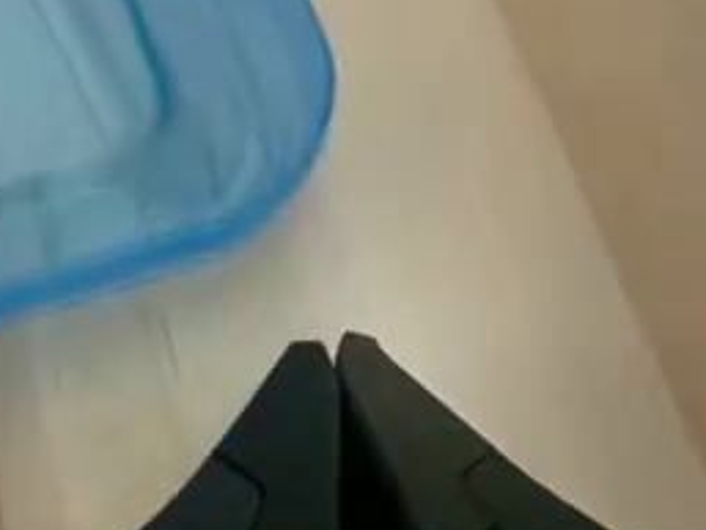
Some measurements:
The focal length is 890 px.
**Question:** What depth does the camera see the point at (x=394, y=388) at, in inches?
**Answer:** 3.6in.

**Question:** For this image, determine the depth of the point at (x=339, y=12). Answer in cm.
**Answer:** 15.3cm.

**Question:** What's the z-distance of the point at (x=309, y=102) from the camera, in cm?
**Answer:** 14.6cm.

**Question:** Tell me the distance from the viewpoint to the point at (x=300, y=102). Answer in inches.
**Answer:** 5.7in.

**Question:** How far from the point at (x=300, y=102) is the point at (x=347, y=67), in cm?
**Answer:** 1.1cm.

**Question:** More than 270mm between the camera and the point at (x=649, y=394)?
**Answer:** No.

